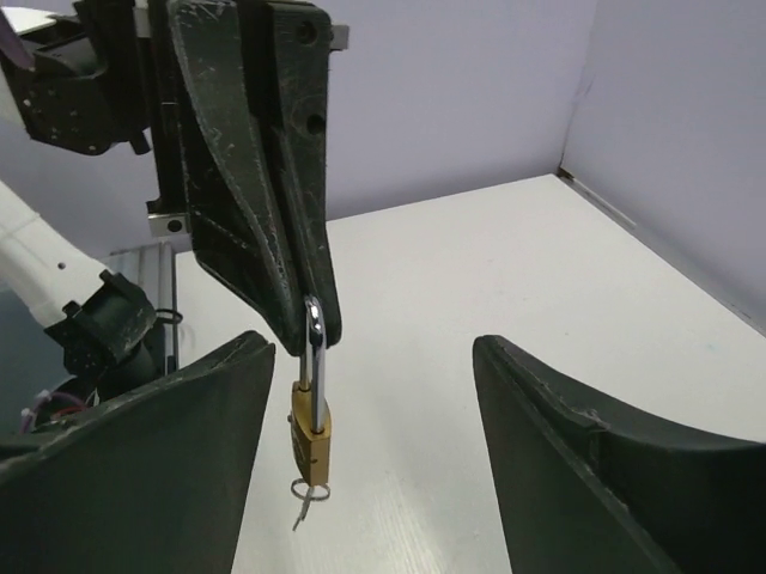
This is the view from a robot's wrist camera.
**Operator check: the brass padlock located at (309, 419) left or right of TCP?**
Left

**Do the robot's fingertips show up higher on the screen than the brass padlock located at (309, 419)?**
Yes

